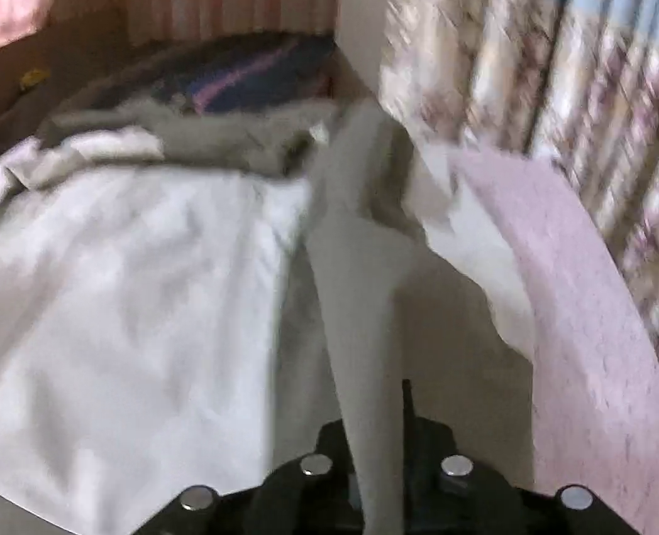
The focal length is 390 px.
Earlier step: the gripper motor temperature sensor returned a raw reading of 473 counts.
**Report the depth value at the point at x=87, y=285. [inches] A rough figure will do. Just the number.**
10

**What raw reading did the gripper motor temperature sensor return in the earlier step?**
The sensor returned a raw reading of 473 counts.

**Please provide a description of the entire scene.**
A black gripper with round silver-coloured fasteners is visible at the bottom edge, with grey fabric draped between its two sides. White fabric lies to the left and a pale pink surface extends along the right. Patterned curtains hang in the background, and dark fabric with coloured stripes is visible near the top.

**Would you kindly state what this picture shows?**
The picture shows a black gripper positioned at grey and white fabric, with a pale pink surface and patterned curtains beyond.

